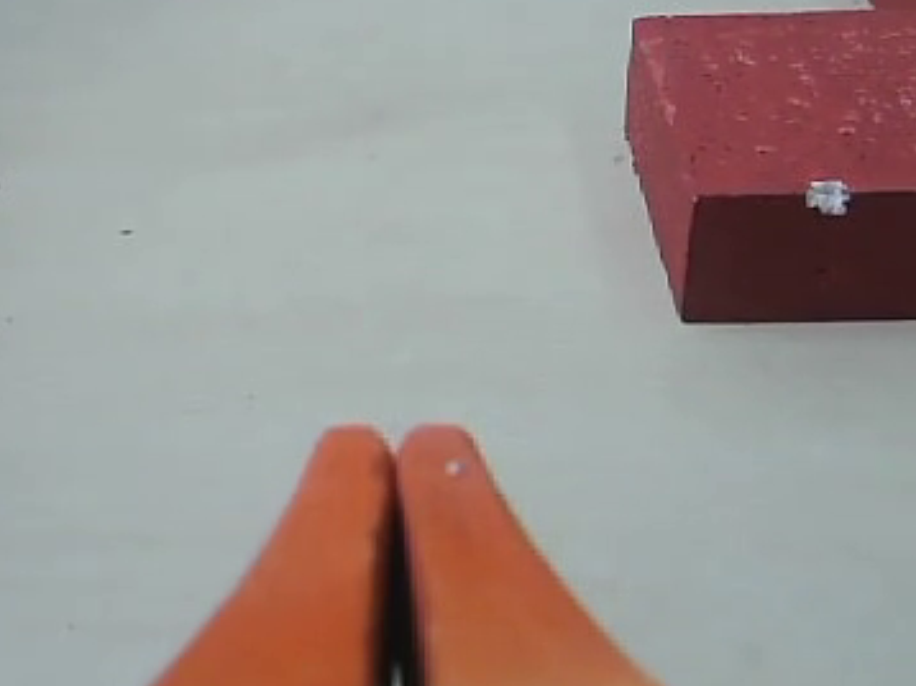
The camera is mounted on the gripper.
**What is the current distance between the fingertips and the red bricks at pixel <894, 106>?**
roughly 13.3 inches

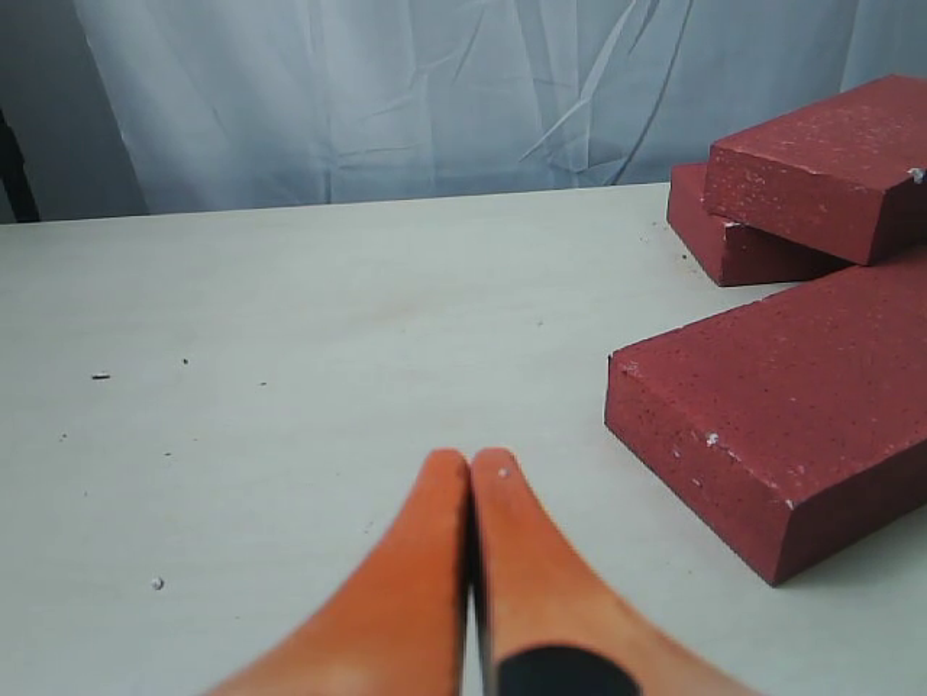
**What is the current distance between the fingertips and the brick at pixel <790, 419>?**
roughly 9.6 inches

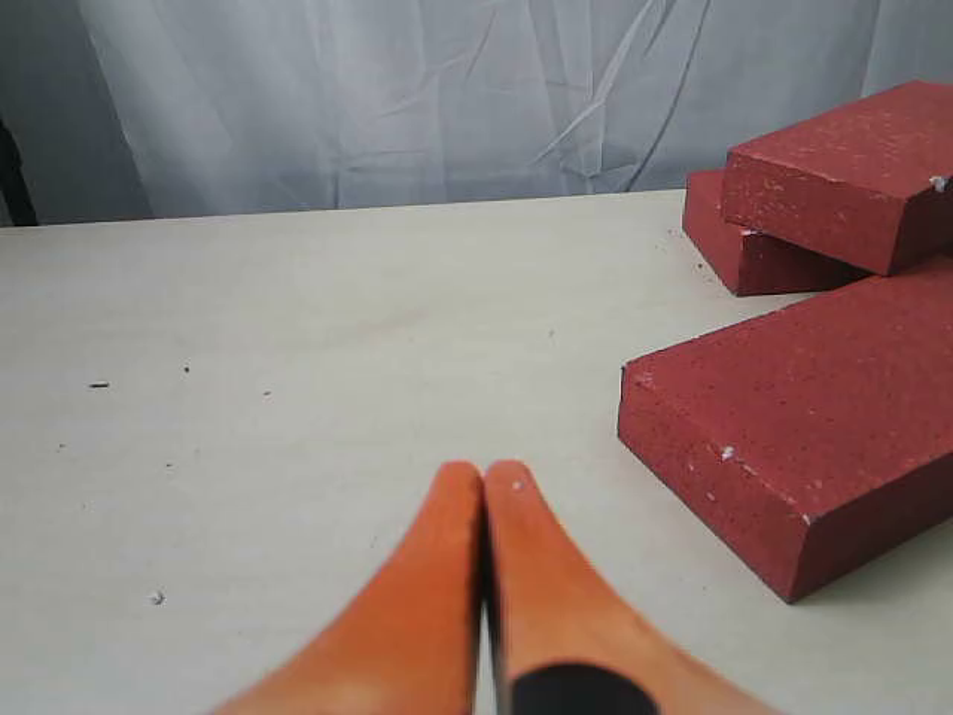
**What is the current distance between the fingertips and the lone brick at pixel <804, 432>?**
roughly 9.6 inches

